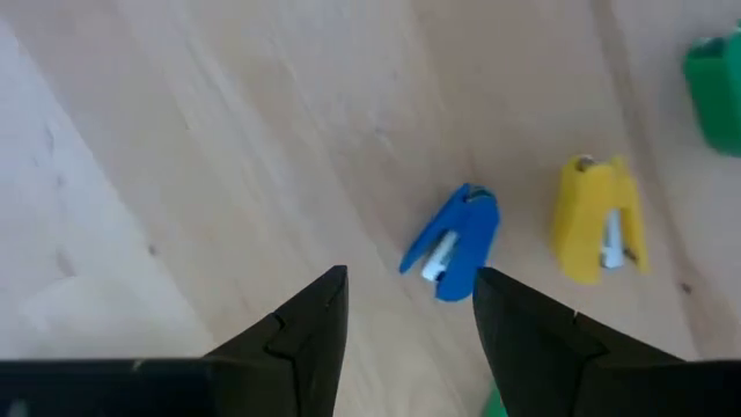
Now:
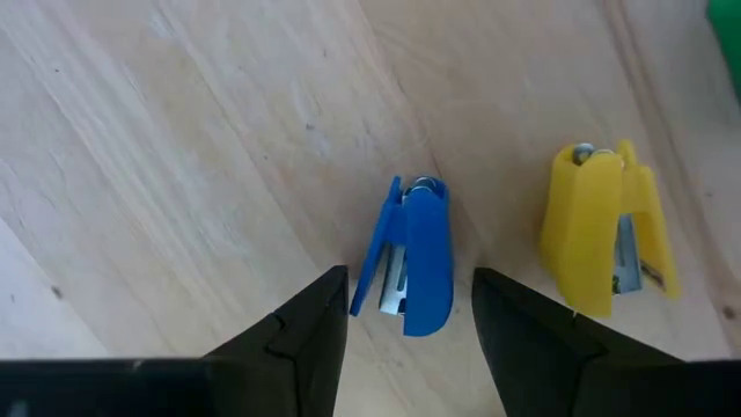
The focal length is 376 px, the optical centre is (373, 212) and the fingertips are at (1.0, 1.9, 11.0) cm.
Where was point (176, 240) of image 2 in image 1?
[258, 212]
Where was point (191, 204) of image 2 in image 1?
[275, 184]
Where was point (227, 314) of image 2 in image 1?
[294, 273]
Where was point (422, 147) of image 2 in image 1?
[463, 151]
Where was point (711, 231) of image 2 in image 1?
[676, 225]
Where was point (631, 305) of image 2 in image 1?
[613, 276]
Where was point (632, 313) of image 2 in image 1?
[613, 282]
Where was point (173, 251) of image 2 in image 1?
[256, 220]
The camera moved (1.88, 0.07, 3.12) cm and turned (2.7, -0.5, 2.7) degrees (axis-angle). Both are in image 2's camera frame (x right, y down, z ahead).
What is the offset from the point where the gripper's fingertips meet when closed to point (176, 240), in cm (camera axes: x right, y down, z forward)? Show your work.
Same point in image 1: (258, 212)
Lens distortion: small
Without the rotation = (258, 212) rotated by (-2.7, 0.5, -2.7) degrees = (262, 235)
Parallax in x = 262 - 176 = 86 px
Pixels from centre = 262 - 373 = -111 px
Depth = (focal length × move right - pixels from centre × move ahead) / parallax = (376 × 1.88 - (-111) × 3.12) / 86 = (706.88 - (-346.32)) / 86 = 1053.2 / 86 = 12.2 cm
Right of the camera = (x - centre x) × depth / focal length = (176 - 373) × 12.2 / 376 = -6.4 cm
Down from the camera = (y - centre y) × depth / focal length = (240 - 212) × 12.2 / 376 = 0.9 cm
Offset = (right, down, depth) - fingertips = (-6.4, 0.9, 12.2) - (1.0, 1.9, 11.0) = (-7.4, -1.0, 1.2) cm
Would the fingertips close on that exact spot? no
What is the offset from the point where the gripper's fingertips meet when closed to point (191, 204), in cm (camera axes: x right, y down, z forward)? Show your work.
Same point in image 1: (275, 184)
Lens distortion: small
Without the rotation = (275, 184) rotated by (-2.7, 0.5, -2.7) degrees = (278, 206)
Parallax in x = 278 - 191 = 87 px
Pixels from centre = 278 - 373 = -95 px
Depth = (focal length × move right - pixels from centre × move ahead) / parallax = (376 × 1.88 - (-95) × 3.12) / 87 = (706.88 - (-296.4)) / 87 = 1003.28 / 87 = 11.5 cm
Right of the camera = (x - centre x) × depth / focal length = (191 - 373) × 11.5 / 376 = -5.6 cm
Down from the camera = (y - centre y) × depth / focal length = (204 - 212) × 11.5 / 376 = -0.2 cm
Offset = (right, down, depth) - fingertips = (-5.6, -0.2, 11.5) - (1.0, 1.9, 11.0) = (-6.6, -2.1, 0.5) cm
Would the fingertips close on that exact spot? no
